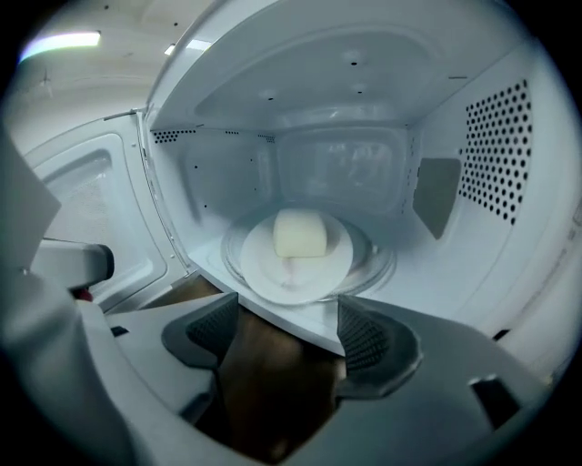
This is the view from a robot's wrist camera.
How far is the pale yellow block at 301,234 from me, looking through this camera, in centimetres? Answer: 14.5 cm
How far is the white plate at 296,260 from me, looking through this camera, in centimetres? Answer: 14.7 cm
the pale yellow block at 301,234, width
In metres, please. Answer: 0.058 m
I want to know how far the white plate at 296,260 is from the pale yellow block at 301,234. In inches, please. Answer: 1.2 in
